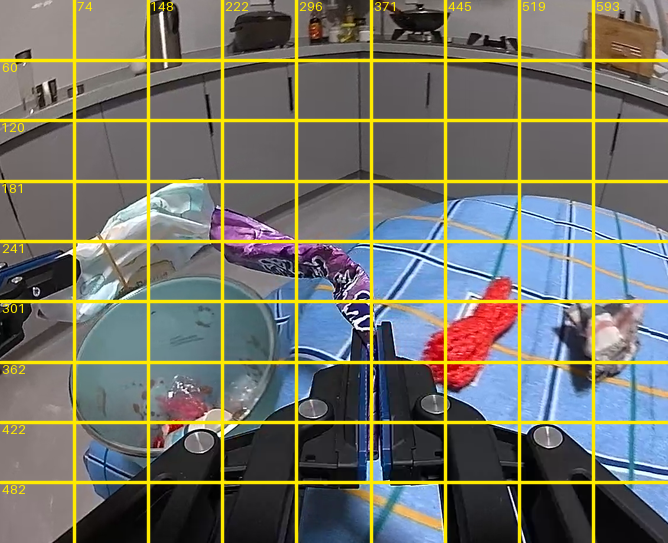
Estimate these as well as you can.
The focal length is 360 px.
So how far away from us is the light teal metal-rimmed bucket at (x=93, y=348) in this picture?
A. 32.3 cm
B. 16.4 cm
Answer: A
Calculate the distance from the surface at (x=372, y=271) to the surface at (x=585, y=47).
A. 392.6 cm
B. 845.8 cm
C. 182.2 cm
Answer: C
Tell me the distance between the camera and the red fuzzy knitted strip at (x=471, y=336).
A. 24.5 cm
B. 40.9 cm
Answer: A
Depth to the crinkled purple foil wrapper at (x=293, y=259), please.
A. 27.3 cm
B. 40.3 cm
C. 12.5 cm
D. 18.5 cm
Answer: D
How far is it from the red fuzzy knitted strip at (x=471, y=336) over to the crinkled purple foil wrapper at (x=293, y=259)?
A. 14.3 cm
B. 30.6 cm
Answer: A
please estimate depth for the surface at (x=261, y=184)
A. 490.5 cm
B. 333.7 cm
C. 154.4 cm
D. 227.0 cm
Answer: C
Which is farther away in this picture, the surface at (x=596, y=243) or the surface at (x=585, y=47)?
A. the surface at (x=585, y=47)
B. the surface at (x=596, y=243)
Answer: A
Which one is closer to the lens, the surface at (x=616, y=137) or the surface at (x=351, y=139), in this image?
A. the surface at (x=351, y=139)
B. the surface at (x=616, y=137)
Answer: B
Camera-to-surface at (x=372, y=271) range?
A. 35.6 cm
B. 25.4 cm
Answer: A
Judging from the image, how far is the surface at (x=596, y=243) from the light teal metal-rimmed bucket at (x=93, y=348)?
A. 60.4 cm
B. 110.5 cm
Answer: A
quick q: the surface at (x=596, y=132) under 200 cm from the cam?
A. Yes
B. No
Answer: A
